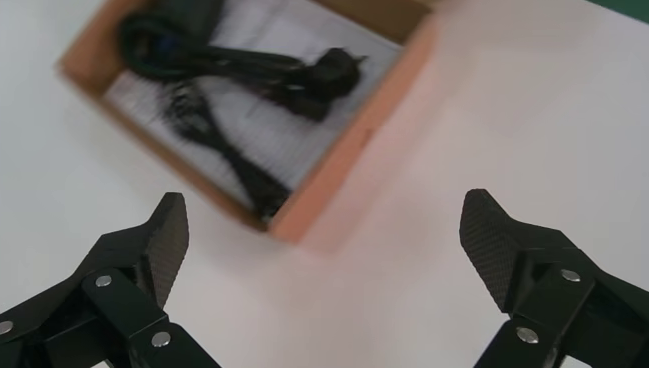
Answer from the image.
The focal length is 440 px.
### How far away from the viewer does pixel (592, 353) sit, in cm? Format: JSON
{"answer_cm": 10.2}

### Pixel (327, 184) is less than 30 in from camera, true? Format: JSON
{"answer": true}

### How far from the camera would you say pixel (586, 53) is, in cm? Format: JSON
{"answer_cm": 29.4}

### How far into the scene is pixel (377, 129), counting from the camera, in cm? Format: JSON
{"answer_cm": 31.0}

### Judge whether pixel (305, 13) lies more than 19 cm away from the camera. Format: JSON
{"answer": true}

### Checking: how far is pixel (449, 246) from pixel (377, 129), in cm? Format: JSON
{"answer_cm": 9.3}

